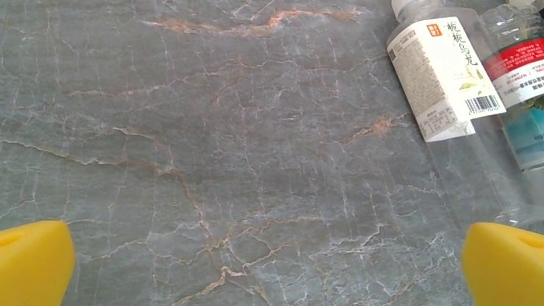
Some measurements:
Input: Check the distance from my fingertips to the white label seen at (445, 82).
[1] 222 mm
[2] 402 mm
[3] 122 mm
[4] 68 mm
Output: [1] 222 mm
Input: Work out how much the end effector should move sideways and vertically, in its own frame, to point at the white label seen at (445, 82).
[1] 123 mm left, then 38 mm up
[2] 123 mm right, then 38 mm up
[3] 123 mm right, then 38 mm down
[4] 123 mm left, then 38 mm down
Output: [3] 123 mm right, then 38 mm down
